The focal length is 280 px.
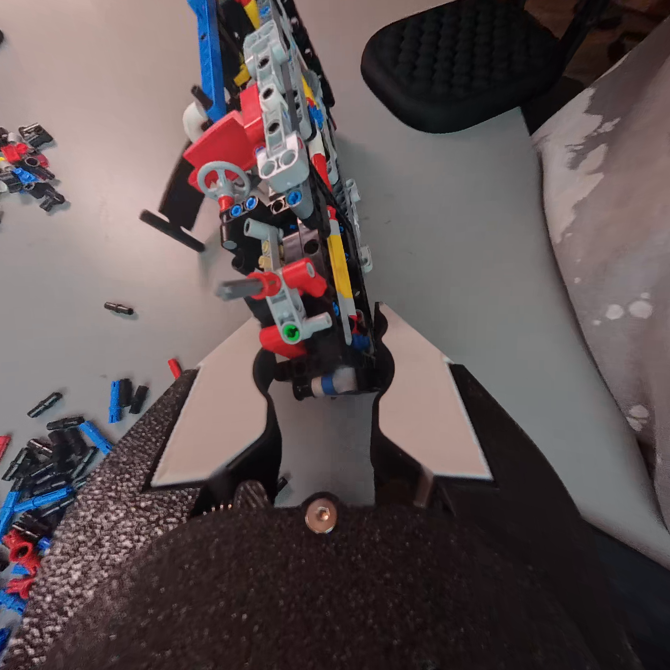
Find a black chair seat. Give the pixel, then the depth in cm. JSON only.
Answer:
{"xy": [460, 61], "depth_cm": 24.1}

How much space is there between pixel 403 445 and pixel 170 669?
0.173 ft

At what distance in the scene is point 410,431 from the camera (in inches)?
2.84

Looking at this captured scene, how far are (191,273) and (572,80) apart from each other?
53.0cm

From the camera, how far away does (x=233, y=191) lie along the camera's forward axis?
11.6cm

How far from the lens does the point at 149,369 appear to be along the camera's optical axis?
0.562ft

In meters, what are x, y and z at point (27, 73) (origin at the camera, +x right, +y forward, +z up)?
(-0.266, 0.242, 0.226)

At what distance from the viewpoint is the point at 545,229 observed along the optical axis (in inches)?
8.46

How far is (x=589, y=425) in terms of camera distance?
0.560 ft

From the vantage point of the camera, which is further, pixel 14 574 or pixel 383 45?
pixel 383 45

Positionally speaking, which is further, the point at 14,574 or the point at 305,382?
the point at 14,574

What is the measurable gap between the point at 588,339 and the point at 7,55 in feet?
1.71

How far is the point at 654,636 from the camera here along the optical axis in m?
0.13

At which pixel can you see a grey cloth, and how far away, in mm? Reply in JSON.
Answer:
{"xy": [609, 253], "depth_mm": 169}

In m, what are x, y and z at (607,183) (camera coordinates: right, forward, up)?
(0.176, 0.182, 0.098)

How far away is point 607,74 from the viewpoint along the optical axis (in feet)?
0.74

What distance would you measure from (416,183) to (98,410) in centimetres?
26.8

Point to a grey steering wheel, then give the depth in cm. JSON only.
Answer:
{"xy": [223, 178], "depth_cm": 11.4}

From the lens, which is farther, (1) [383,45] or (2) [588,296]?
(1) [383,45]

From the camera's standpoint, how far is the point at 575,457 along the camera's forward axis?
0.17 meters
